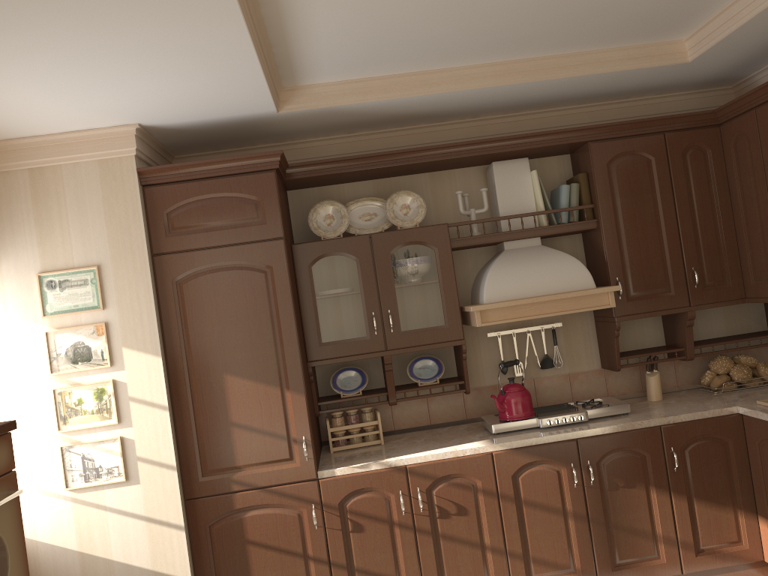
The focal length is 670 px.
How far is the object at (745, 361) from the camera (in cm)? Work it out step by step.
Opposite edges: (733, 357), (757, 364)
Physical span ≈ 13.3 cm
Span in the image = √((757 - 733)² + (364 - 357)²) = 25 px
Depth = focal length · physical span / span in the image = 670 · 13.3 / 25 = 356.4 cm
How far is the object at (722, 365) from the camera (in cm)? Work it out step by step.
Opposite edges: (708, 364), (733, 364)
Physical span ≈ 13.6 cm
Span in the image = 733 - 708 = 25 px
Depth = focal length · physical span / span in the image = 670 · 13.6 / 25 = 364.5 cm
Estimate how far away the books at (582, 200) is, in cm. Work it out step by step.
Opposite edges: (576, 174), (584, 220)
Physical span ≈ 25.4 cm
Span in the image = √((584 - 576)² + (220 - 174)²) = 47 px
Depth = focal length · physical span / span in the image = 670 · 25.4 / 47 = 362.1 cm
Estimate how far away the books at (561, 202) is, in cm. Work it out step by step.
Opposite edges: (560, 185), (560, 222)
Physical span ≈ 20.4 cm
Span in the image = 222 - 185 = 37 px
Depth = focal length · physical span / span in the image = 670 · 20.4 / 37 = 369.4 cm
